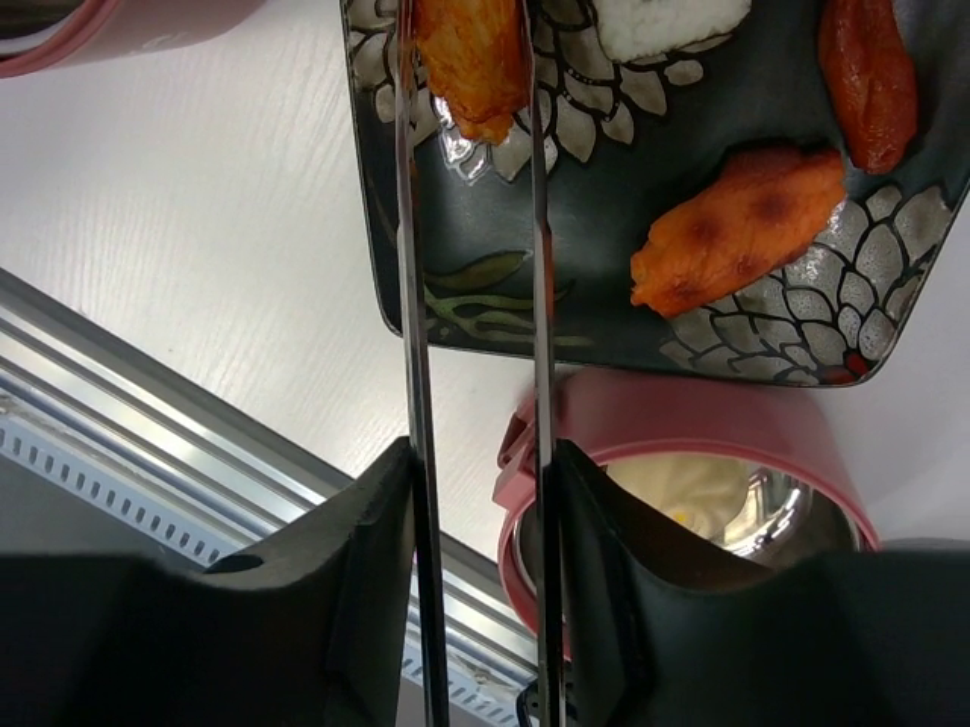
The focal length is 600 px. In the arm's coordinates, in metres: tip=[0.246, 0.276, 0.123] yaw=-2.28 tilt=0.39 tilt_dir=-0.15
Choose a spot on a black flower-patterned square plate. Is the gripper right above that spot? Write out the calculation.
Black flower-patterned square plate: at (641, 132)
Spot straight below the gripper: (528, 323)
Offset right in the picture: about 0.032 m
Offset up in the picture: about 0.059 m
Picture right, in the arm's axes = (cos(yaw), sin(yaw)) = (cos(-2.28), sin(-2.28)) = (-0.651, -0.759)
Picture up, in the arm's axes = (-sin(yaw), cos(yaw)) = (0.759, -0.651)
Move = offset right * picture right + offset up * picture up = 0.032 * (-0.651, -0.759) + 0.059 * (0.759, -0.651) = (0.024, -0.063) m
Goal = tip + move = (0.246, 0.276) + (0.024, -0.063) = (0.270, 0.213) m
Distance to move = sqrt(0.024^2 + (-0.063)^2) = 0.067 m
Lined up (within 0.02 m)? 0.067 >= 0.02, so no
